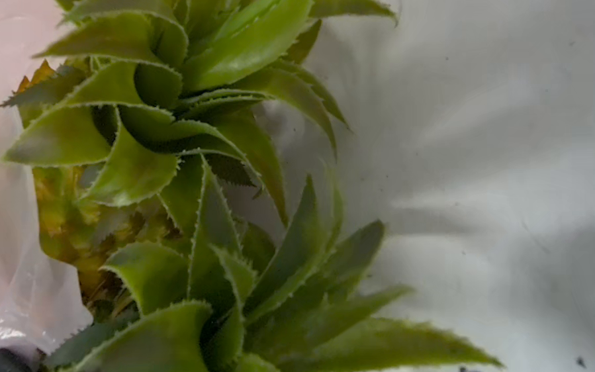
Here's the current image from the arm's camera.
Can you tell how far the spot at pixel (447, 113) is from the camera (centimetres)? 12.3 centimetres
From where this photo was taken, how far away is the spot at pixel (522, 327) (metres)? 0.115 metres
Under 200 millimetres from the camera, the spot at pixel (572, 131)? Yep
